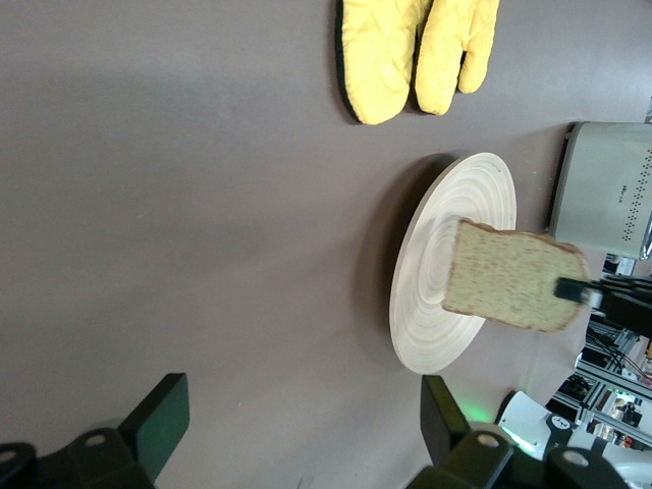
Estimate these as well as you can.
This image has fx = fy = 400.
- How far is the plate at (x=437, y=246) from the end of the gripper fingers? Answer in a sentence.
- From the fingertips, the distance to the plate at (x=437, y=246) comes to 39.3 cm.
- Figure out whether the toast at (x=508, y=289) lies left or right of the hand. Answer in a sentence.
- With the gripper as reference, the toast at (x=508, y=289) sits to the right.
- How far is the toast at (x=508, y=289) in front of your fingers, counting only the gripper's forward direction? Answer in a sentence.
- Depth-wise, along the approach, the toast at (x=508, y=289) lies in front of the fingers by 29.9 cm.
